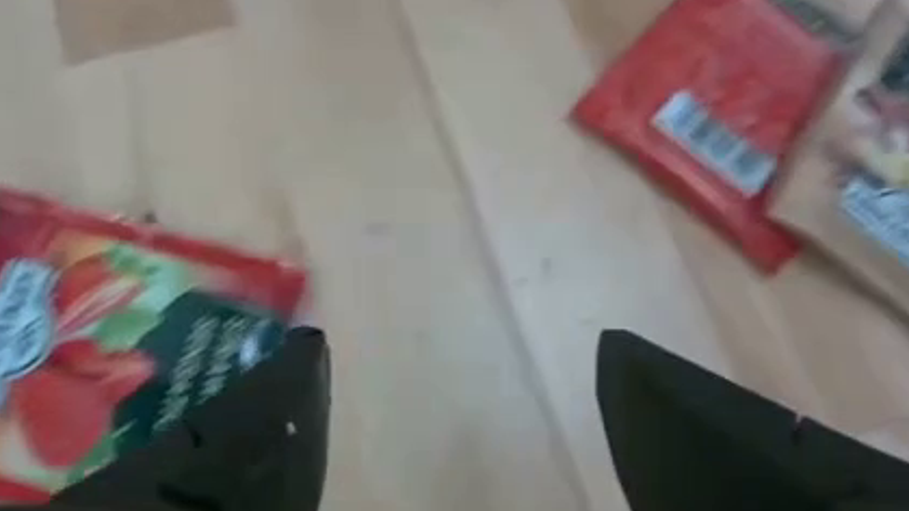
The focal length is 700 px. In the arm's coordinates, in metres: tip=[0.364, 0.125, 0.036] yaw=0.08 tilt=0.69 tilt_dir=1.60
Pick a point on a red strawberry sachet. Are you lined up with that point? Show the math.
Red strawberry sachet: pixel (109, 319)
Where the gripper would land, going straight down: (435, 392)
Gap right in the picture ≈ -0.074 m
Gap up in the picture ≈ 0.016 m
Picture right, in the arm's axes = (cos(yaw), sin(yaw)) = (cos(0.08), sin(0.08)) = (0.997, 0.080)
Picture up, in the arm's axes = (-sin(yaw), cos(yaw)) = (-0.080, 0.997)
Move = gap right × picture right + gap up × picture up = -0.074 × (0.997, 0.080) + 0.016 × (-0.080, 0.997) = (-0.075, 0.010) m
Goal = tip + move = (0.364, 0.125) + (-0.075, 0.010) = (0.289, 0.135) m
Length of the move = √((-0.075)² + 0.010²) = 0.076 m
Lined up (within 0.02 m)? 0.076 ≥ 0.02, so no
